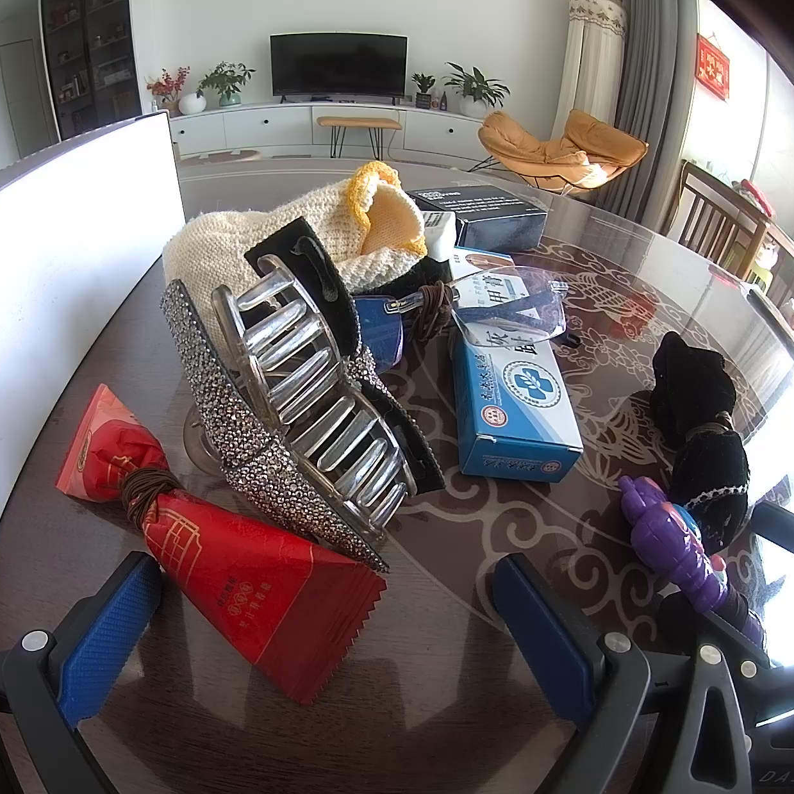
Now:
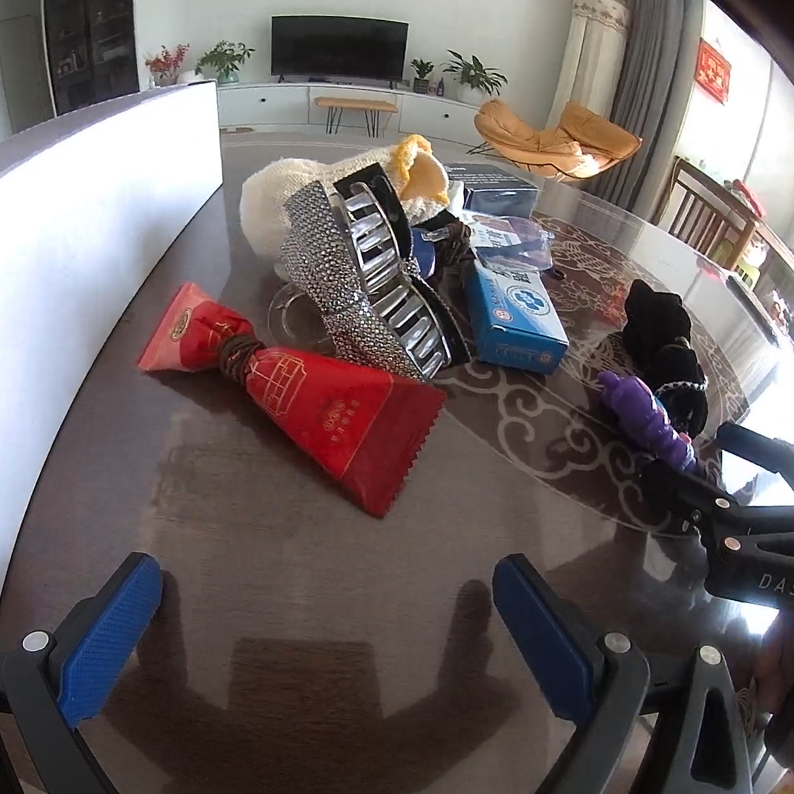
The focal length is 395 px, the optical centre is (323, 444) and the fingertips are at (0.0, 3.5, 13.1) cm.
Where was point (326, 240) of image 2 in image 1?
[202, 371]
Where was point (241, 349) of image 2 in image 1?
[141, 493]
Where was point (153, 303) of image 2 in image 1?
[85, 395]
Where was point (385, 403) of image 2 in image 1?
[304, 588]
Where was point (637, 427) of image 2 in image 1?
[663, 569]
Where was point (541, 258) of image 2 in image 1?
[552, 319]
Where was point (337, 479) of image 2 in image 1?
[253, 665]
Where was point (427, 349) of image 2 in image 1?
[382, 484]
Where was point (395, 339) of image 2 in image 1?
[323, 492]
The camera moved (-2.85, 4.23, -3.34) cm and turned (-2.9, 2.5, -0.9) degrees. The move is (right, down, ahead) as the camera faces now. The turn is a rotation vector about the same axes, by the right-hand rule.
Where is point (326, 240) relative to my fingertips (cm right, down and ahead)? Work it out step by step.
In image 1: (202, 371)
Lens distortion: large, but it mostly cancels out here
Without the rotation = (202, 371) rotated by (2.9, -2.5, 0.9) degrees = (183, 347)
Shift in x = 183 - 326 = -143 px
Pixels from centre = 183 - 323 = -140 px
Depth = (focal length * move right - pixels from centre * move ahead) / shift = (395 * (-2.85) - (-140) * (-3.34)) / (-143) = (-1125.75 - 467.6) / (-143) = -1593.35 / (-143) = 11.1 cm
Right of the camera ~ 0.1 cm
Down from the camera ~ -6.3 cm
From the fingertips = (right, down, depth) - fingertips = (0.1, -6.3, 11.1) - (0.0, 3.5, 13.1) = (0.1, -9.8, -2.0) cm
Between the fingers? no
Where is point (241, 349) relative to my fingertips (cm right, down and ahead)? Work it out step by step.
In image 1: (141, 493)
Lens distortion: small
Without the rotation = (141, 493) rotated by (2.9, -2.5, 0.9) degrees = (120, 471)
Shift in y = 471 - 349 = 122 px
Pixels from centre = 471 - 444 = 27 px
Depth = (focal length * move down - pixels from centre * move ahead) / shift = (395 * 4.23 - 27 * (-3.34)) / 122 = (1670.85 - (-90.18)) / 122 = 1761.03 / 122 = 14.4 cm
Right of the camera ~ -3.1 cm
Down from the camera ~ -3.6 cm
From the fingertips = (right, down, depth) - fingertips = (-3.1, -3.6, 14.4) - (0.0, 3.5, 13.1) = (-3.1, -7.1, 1.3) cm
Between the fingers? no
